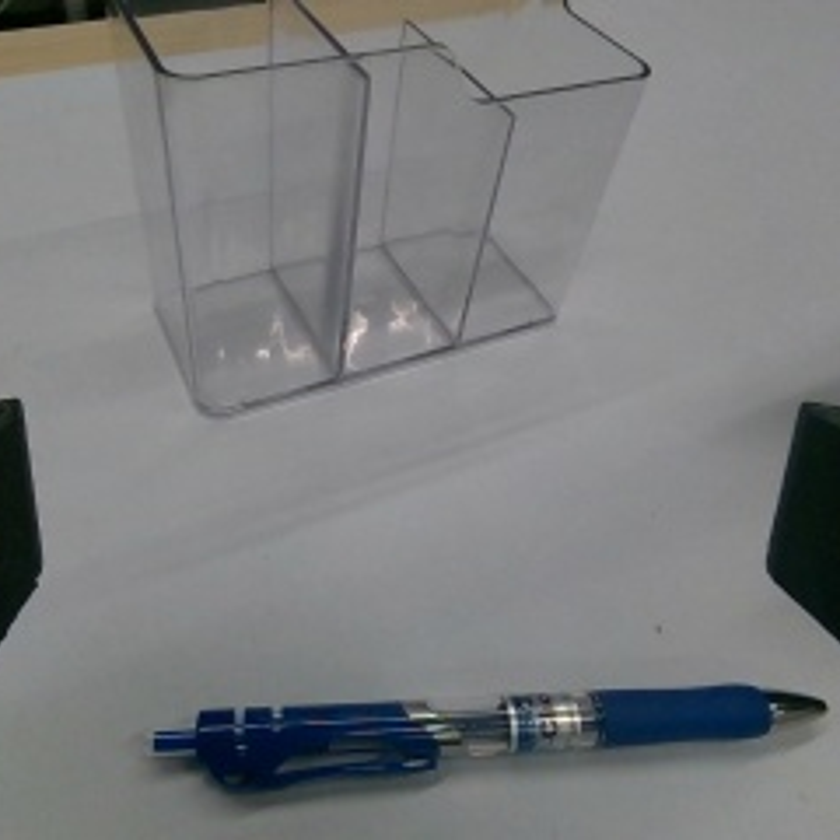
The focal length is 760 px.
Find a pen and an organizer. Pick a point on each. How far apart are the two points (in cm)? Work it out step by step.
Pen: pixel (267, 747), depth: about 15.5 cm
Organizer: pixel (376, 138), depth: about 17.2 cm
Gap in the image plane: about 13.2 cm
Depth gap = 17.2 - 15.5 = 1.7 cm
Distance = sqrt(gap in the image plane^2 + depth gap^2) = sqrt(13.2^2 + 1.7^2) = 13.3 cm
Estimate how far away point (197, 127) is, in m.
0.15
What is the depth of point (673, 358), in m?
0.25
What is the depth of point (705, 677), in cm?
18.2
